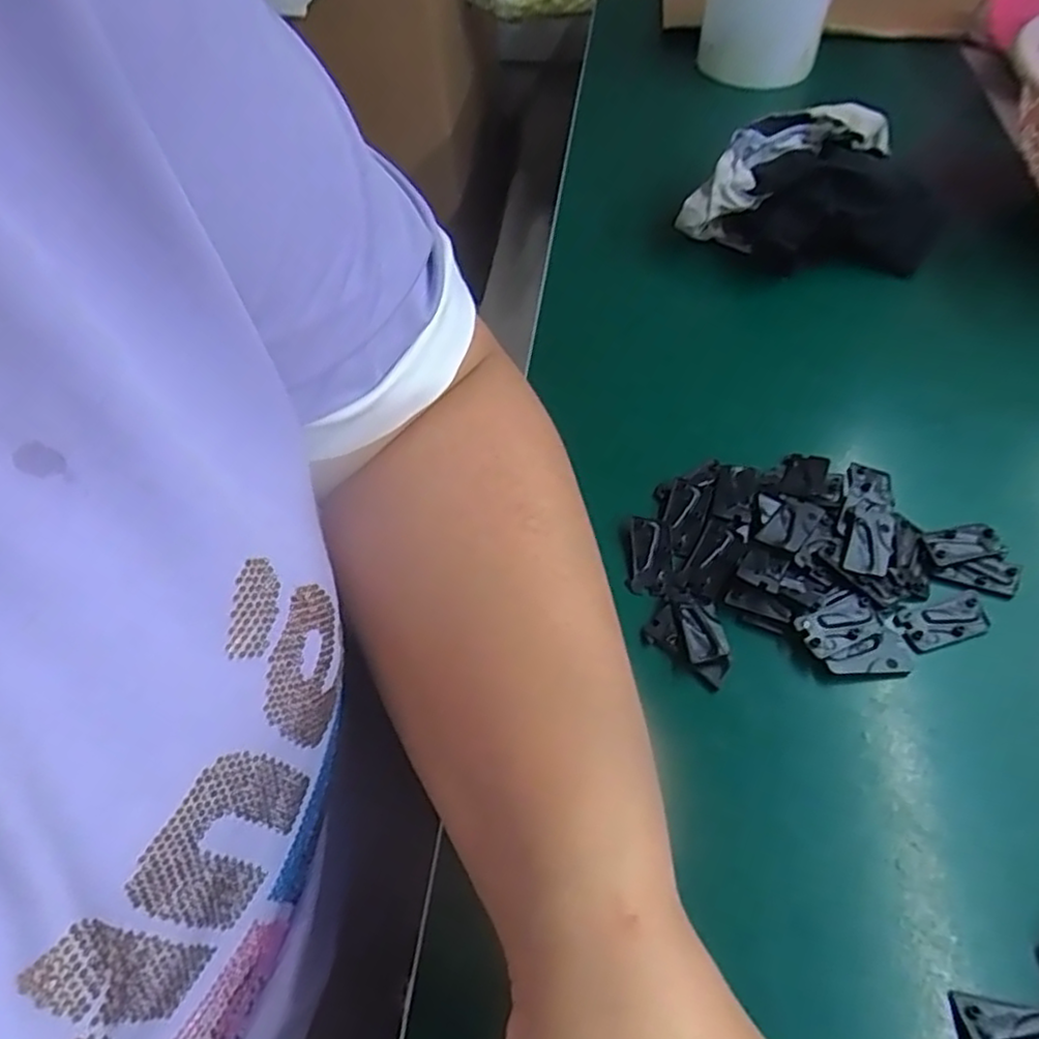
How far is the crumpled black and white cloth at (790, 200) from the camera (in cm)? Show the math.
Opposite edges: (675, 218), (939, 224)
Actual size ≈ 15.0 cm
Apparent size = √((939 − 675)² + (224 − 218)²) = 264 px
Focal length ≈ 720 px
Distance from the camera = focal length × actual size / apparent size = 720 × 15.0 / 264 = 40.9 cm
